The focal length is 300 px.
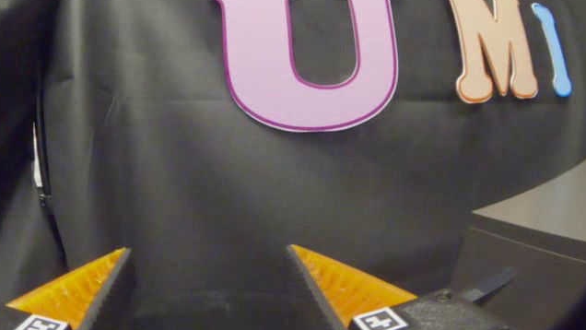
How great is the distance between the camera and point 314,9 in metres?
0.389

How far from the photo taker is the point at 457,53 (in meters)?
0.425

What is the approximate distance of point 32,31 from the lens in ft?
0.775

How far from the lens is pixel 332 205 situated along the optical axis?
17.65 inches

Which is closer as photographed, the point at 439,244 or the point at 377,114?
the point at 377,114

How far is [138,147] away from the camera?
1.227 ft

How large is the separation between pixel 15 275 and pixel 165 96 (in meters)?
0.354

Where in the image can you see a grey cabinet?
(548, 230)

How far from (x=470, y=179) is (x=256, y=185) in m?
0.382

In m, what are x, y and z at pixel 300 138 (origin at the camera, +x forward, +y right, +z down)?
(0.423, 0.012, -0.042)

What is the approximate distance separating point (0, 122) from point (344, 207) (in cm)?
48.7

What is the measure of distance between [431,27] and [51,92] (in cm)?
57.8

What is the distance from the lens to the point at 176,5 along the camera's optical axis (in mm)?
364

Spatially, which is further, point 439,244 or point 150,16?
point 439,244

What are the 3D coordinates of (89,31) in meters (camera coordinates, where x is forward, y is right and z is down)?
(0.297, -0.263, -0.203)

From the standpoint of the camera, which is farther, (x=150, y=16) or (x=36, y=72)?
(x=150, y=16)

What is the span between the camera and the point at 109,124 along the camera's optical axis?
0.339 m

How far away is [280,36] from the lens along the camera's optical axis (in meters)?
0.391
